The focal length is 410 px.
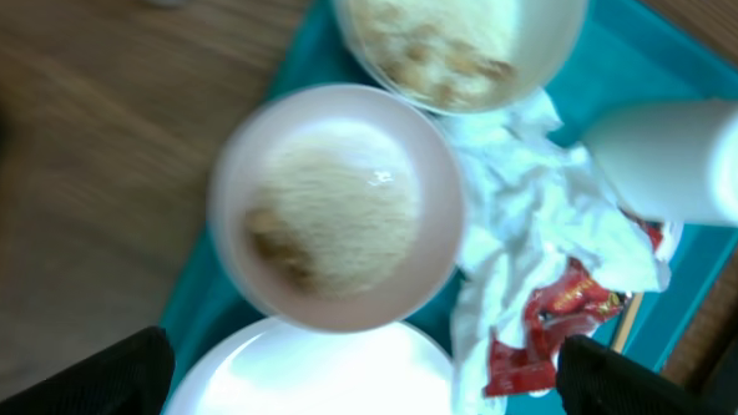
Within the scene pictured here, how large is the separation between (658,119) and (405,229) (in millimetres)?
140

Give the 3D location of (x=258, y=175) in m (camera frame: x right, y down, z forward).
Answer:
(-0.057, -0.017, 0.210)

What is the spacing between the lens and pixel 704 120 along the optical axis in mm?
178

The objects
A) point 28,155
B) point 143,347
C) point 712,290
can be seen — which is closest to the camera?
point 143,347

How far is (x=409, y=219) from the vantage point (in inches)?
9.08

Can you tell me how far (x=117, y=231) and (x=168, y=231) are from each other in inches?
1.08

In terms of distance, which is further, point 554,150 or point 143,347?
point 554,150

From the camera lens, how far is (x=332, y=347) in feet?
0.807

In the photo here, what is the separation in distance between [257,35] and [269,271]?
0.127 meters

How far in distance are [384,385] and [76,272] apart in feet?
0.633

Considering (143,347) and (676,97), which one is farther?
(676,97)

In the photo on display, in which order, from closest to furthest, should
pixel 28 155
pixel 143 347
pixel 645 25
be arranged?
pixel 143 347
pixel 28 155
pixel 645 25

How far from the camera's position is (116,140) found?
0.217 metres

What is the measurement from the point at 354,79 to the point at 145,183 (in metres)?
0.130

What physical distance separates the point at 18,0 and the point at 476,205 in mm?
260

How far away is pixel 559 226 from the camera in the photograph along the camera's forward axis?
0.209 meters

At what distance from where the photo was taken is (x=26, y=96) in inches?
8.18

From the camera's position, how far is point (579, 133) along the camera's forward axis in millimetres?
252

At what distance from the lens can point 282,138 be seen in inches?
8.06

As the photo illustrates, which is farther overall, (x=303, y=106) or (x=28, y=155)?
(x=28, y=155)

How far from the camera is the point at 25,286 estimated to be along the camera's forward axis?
222mm

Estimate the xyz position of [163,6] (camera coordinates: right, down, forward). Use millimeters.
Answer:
(-108, -106, 211)

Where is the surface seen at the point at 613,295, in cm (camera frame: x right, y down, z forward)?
(14.6, 5.3, 24.0)
